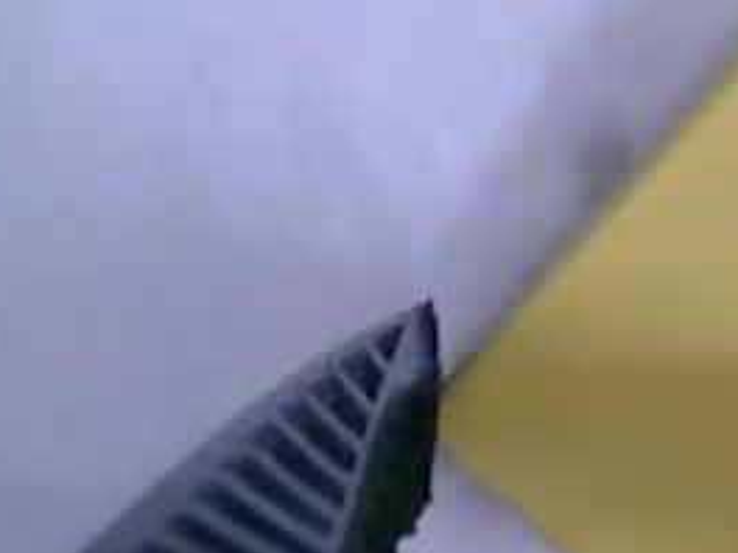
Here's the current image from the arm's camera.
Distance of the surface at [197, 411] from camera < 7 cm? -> Nope.
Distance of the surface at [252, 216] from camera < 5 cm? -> Nope.
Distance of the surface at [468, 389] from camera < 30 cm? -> Yep.
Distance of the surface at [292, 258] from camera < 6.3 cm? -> Nope.
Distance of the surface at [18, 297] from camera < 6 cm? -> Nope.
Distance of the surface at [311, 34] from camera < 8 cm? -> Nope.
